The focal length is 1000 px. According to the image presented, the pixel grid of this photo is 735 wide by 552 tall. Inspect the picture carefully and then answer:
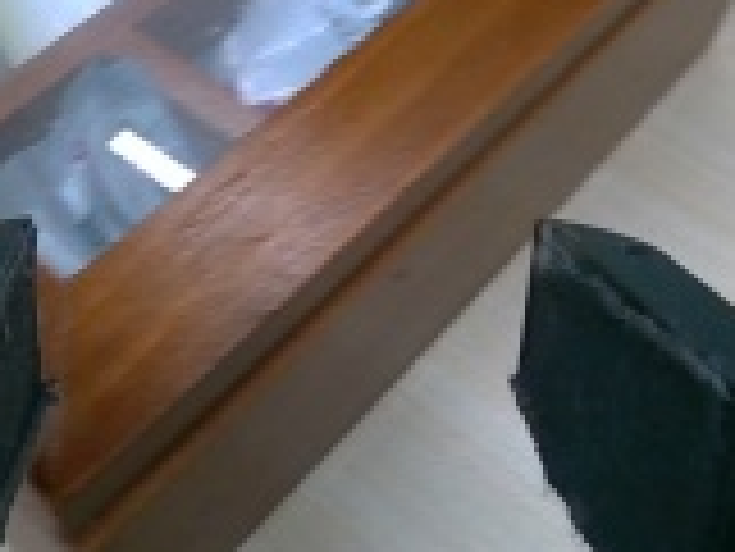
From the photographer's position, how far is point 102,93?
0.156 m

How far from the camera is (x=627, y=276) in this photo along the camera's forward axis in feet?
0.288

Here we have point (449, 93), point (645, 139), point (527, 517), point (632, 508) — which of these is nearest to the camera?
point (632, 508)

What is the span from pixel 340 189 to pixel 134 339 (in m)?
0.035

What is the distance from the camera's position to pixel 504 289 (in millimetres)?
204

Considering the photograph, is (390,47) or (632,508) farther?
(390,47)

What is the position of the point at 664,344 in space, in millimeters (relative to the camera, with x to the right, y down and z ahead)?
(22, 5, 80)

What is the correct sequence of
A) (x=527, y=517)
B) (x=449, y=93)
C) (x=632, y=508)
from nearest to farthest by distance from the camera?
(x=632, y=508)
(x=449, y=93)
(x=527, y=517)

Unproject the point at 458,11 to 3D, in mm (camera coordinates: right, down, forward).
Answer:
(13, -41, 156)

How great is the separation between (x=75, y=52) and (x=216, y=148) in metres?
0.034

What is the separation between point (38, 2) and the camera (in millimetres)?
169

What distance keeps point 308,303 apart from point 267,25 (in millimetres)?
61

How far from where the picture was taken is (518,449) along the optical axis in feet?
0.609

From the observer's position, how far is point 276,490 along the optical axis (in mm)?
166

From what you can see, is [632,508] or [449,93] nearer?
[632,508]

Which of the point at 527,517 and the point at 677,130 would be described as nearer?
the point at 527,517

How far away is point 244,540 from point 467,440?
0.146ft

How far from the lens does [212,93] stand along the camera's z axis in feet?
0.515

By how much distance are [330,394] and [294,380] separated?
2.1cm

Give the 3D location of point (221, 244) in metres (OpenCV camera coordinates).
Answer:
(-0.019, -0.004, 0.128)

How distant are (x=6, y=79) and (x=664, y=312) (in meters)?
0.116

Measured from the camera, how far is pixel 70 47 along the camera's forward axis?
16.2 cm

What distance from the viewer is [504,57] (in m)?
0.151
